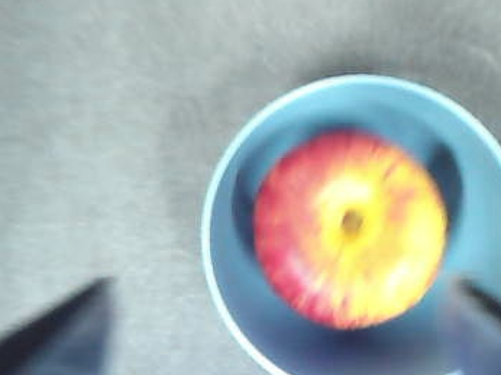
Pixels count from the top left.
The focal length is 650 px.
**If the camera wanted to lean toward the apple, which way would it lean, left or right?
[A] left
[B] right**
B

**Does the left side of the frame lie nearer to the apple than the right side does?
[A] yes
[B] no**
B

